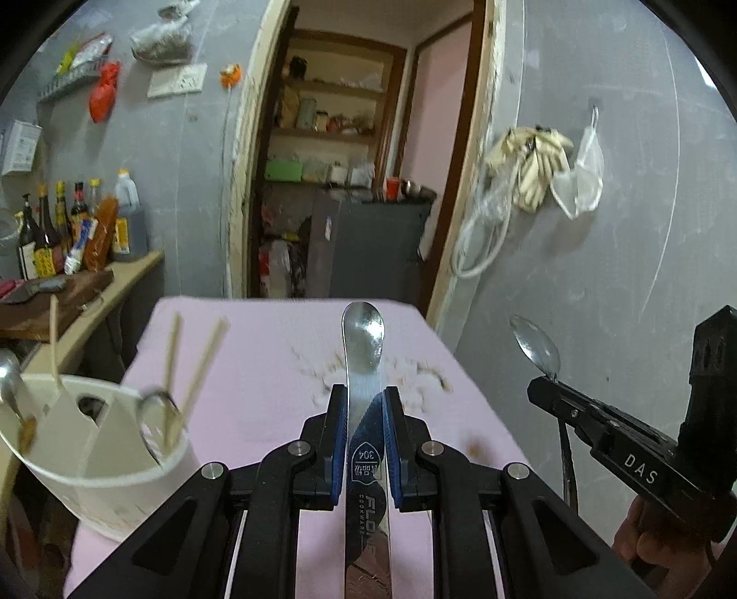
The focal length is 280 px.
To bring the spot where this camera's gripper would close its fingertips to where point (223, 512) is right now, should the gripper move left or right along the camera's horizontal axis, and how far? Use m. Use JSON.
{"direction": "left", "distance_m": 0.036}

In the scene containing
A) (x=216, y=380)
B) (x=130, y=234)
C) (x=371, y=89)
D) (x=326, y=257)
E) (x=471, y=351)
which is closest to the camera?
(x=216, y=380)

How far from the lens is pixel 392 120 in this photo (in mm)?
1615

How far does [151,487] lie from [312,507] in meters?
0.09

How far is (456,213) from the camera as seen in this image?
34.57 inches

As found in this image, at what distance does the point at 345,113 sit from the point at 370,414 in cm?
219.1

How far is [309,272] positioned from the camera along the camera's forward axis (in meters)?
1.58

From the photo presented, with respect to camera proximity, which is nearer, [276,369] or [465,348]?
[276,369]

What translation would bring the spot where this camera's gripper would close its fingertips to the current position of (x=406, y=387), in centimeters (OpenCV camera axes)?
(5.7, 5.2, 23.3)

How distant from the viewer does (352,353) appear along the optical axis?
0.13 metres

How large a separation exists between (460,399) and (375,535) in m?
0.30

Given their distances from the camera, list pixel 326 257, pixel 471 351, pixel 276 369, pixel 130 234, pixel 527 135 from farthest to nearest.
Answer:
pixel 326 257, pixel 471 351, pixel 527 135, pixel 130 234, pixel 276 369

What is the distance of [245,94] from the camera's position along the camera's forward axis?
0.51 m

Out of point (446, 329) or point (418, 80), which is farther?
point (418, 80)

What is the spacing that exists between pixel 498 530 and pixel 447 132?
1522 millimetres

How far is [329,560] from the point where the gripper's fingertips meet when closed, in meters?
0.15

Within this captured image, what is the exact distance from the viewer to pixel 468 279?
3.179ft

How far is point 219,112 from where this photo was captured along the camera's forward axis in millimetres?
514

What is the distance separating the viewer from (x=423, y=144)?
138.6 centimetres

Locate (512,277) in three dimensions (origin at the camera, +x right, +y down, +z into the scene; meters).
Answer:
(0.476, -0.139, 0.810)

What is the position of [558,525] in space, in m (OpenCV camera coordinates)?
(0.048, 0.050, 0.043)

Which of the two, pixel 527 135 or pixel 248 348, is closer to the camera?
pixel 248 348

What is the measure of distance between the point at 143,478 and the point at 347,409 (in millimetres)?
103

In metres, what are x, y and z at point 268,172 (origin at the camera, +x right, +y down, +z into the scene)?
(-0.615, -0.963, 1.578)

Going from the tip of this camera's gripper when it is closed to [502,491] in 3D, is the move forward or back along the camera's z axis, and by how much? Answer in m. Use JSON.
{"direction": "back", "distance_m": 0.070}

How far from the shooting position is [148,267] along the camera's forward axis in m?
0.56

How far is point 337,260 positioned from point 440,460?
46.45 inches
